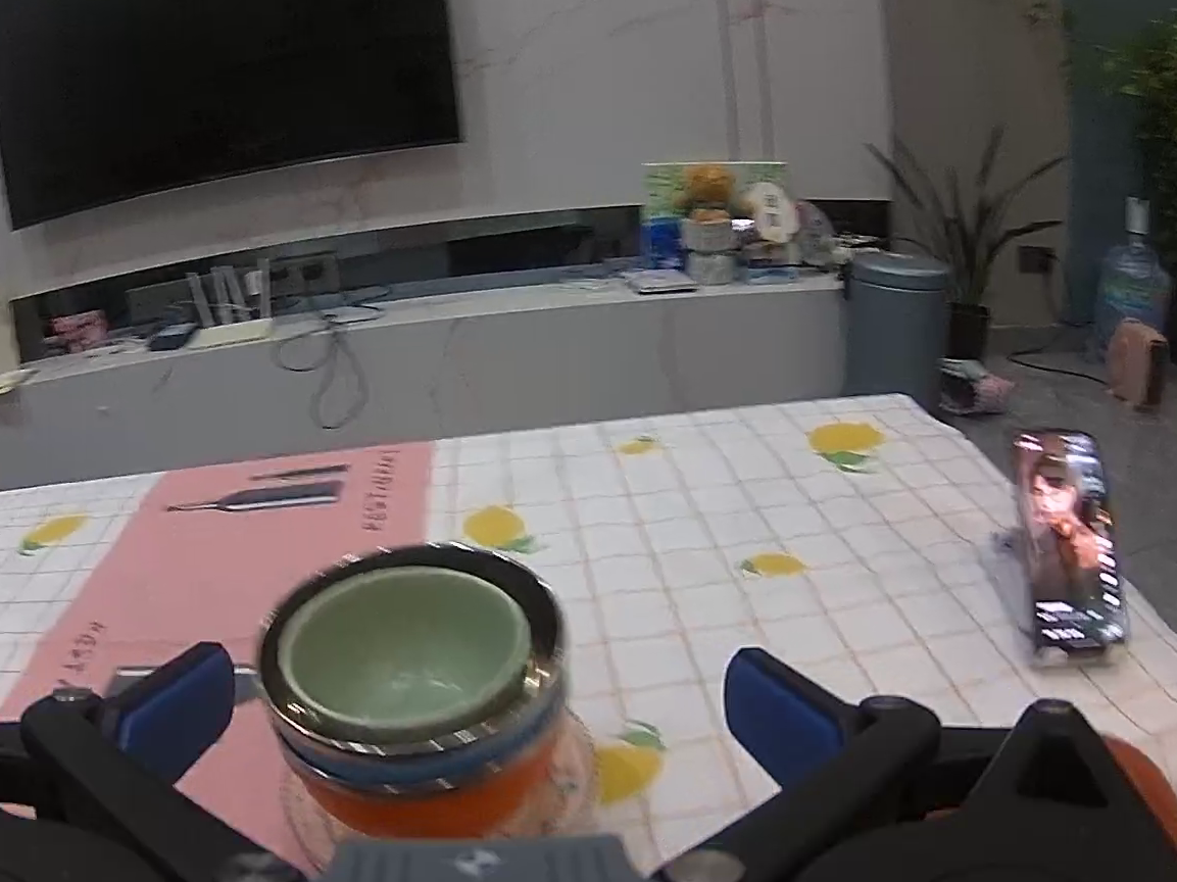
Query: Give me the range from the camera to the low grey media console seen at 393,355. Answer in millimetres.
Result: Roughly 1691 millimetres from the viewpoint.
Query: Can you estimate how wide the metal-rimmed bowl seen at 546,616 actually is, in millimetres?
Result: Maybe 120 millimetres.
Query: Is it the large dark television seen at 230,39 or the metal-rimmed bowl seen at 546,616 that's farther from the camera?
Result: The large dark television lies farther out.
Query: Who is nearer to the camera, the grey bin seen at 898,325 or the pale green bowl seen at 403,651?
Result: The pale green bowl is nearer.
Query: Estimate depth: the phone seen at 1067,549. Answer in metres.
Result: Looks like 0.370 metres.
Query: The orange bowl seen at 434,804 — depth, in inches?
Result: I'd say 10.2 inches.
